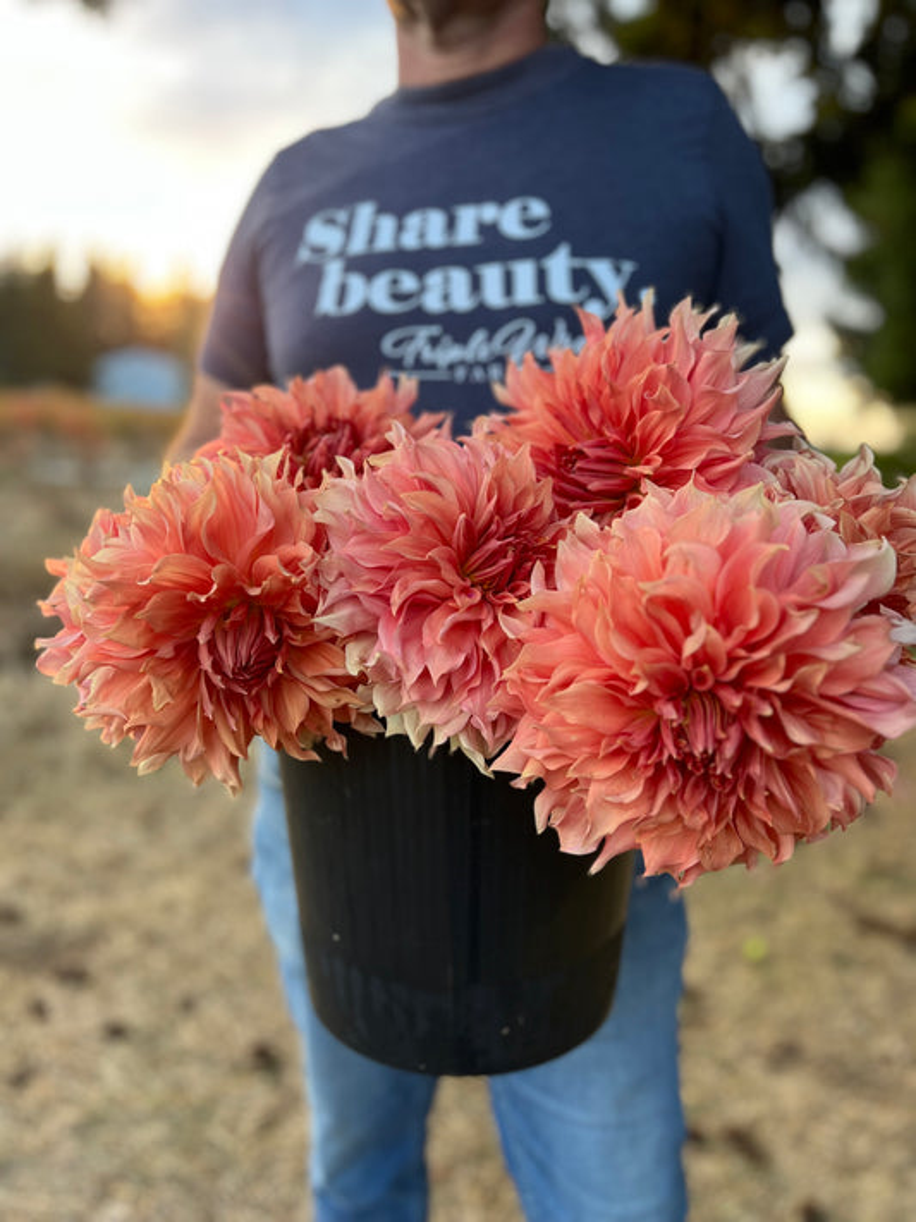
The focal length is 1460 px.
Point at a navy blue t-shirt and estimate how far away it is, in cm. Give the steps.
Position in the image: (495, 227)
Endpoints: (217, 294), (763, 171)
Size in pixels = √((763 − 217)² + (294 − 171)²) = 560 px
Real size ≈ 49.1 cm
Depth = focal length × real size / size in pixels = 1460 × 49.1 / 560 = 128.0 cm
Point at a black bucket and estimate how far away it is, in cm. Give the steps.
Position in the image: (447, 913)
Endpoints: (282, 758), (581, 1040)
Size in pixels = √((581 − 282)² + (1040 − 758)²) = 411 px
Real size ≈ 28.2 cm
Depth = focal length × real size / size in pixels = 1460 × 28.2 / 411 = 100.2 cm
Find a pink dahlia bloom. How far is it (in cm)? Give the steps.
Position in the image: (200, 621)
Endpoints: (186, 463), (231, 789)
Size in pixels = √((231 − 186)² + (789 − 463)²) = 329 px
Real size ≈ 20.2 cm
Depth = focal length × real size / size in pixels = 1460 × 20.2 / 329 = 89.6 cm
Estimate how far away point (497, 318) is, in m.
1.253
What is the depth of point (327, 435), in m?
1.009
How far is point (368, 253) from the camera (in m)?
1.299
